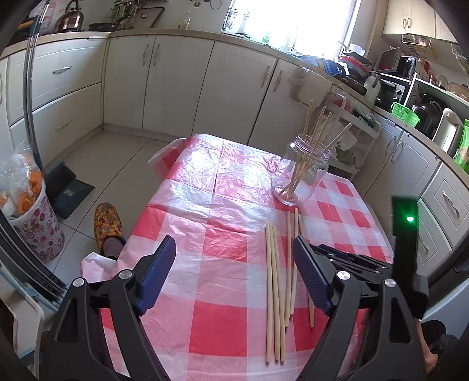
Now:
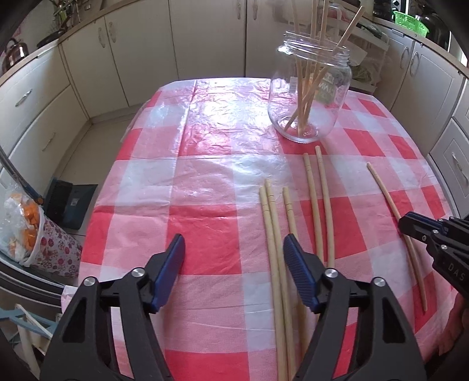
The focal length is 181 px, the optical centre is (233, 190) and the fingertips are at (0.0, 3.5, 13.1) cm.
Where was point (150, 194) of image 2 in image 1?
[195, 208]
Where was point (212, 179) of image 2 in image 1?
[233, 212]
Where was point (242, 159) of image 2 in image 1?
[251, 205]
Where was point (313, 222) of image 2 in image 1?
[287, 249]
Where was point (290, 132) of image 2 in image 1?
[281, 196]
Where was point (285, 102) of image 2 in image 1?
[281, 176]
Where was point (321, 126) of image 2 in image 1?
[301, 196]
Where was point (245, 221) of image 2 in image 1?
[250, 237]
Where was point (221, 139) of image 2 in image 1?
[240, 190]
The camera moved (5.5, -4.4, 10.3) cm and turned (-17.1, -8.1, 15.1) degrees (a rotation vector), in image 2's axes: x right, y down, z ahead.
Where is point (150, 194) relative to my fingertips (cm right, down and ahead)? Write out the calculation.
In image 1: (195, 208)
Lens distortion: small
Without the rotation = (195, 208) rotated by (17.1, 8.1, -15.1) degrees = (220, 160)
Shift in x = 220 - 150 = 70 px
Pixels from centre = 220 - 233 = -13 px
Depth = (focal length × move right - pixels from centre × move ahead) / shift = (181 × 5.5 - (-13) × 10.3) / 70 = (995.5 - (-133.9)) / 70 = 1129.4 / 70 = 16.1 cm
Right of the camera ≈ -7.9 cm
Down from the camera ≈ 0.3 cm
From the fingertips = (right, down, depth) - fingertips = (-7.9, 0.3, 16.1) - (0.0, 3.5, 13.1) = (-7.9, -3.2, 3.0) cm
Would closing now pinch that exact spot? no
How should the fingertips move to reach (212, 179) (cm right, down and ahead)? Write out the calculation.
In image 1: (233, 212)
Lens distortion: small
Without the rotation = (233, 212) rotated by (17.1, 8.1, -15.1) degrees = (257, 154)
Shift in x = 257 - 212 = 45 px
Pixels from centre = 257 - 233 = 24 px
Depth = (focal length × move right - pixels from centre × move ahead) / shift = (181 × 5.5 - 24 × 10.3) / 45 = (995.5 - 247.2) / 45 = 748.3 / 45 = 16.6 cm
Right of the camera = (x - centre x) × depth / focal length = (212 - 233) × 16.6 / 181 = -1.9 cm
Down from the camera = (y - centre y) × depth / focal length = (179 - 190) × 16.6 / 181 = -1.0 cm
From the fingertips = (right, down, depth) - fingertips = (-1.9, -1.0, 16.6) - (0.0, 3.5, 13.1) = (-1.9, -4.5, 3.5) cm
Would closing now pinch that exact spot? no
